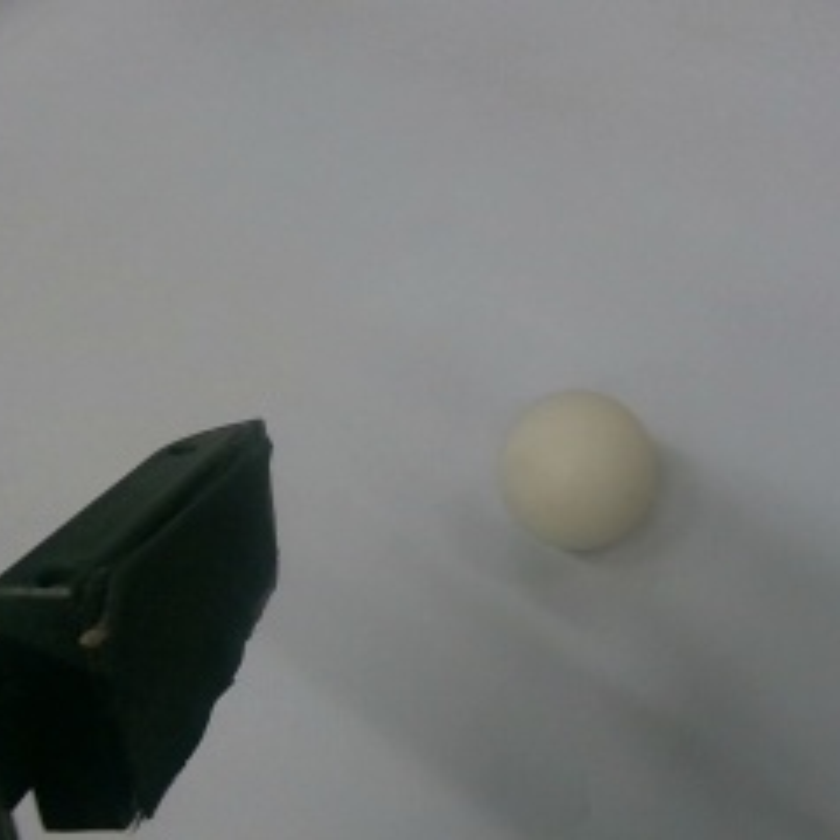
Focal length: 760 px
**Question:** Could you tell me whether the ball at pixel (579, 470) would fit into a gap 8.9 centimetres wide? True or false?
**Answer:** True

